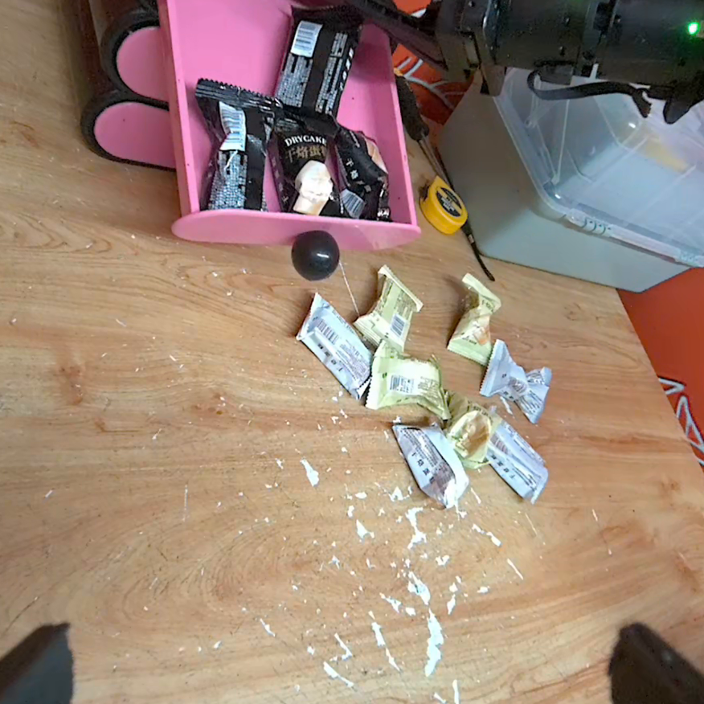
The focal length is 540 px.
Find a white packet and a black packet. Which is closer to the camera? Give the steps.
White packet: pixel (431, 456), depth ≈ 42.8 cm
Black packet: pixel (238, 112), depth ≈ 32.2 cm
Comparison: 32.2 < 42.8
Closer to the camera: black packet
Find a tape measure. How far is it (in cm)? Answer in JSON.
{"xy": [441, 206], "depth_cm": 61.9}
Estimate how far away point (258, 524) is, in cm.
33.8
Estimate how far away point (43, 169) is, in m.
0.370
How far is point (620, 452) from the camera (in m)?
0.623
